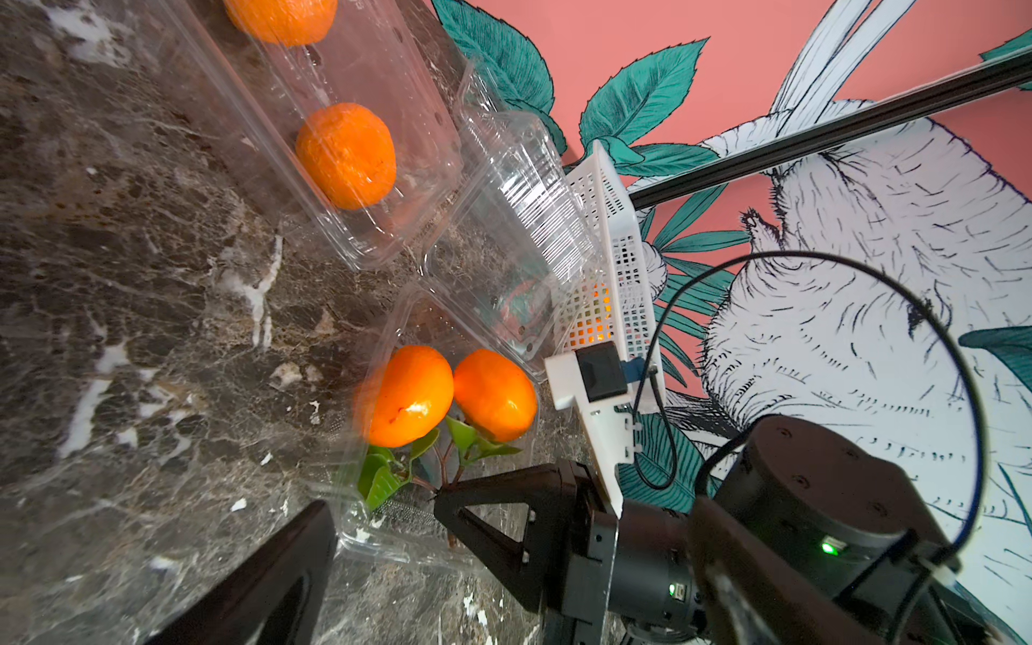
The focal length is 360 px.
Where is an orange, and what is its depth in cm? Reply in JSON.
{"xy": [495, 393], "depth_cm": 21.4}
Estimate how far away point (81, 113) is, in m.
0.145
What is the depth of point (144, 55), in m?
0.166
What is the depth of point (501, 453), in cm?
22.6
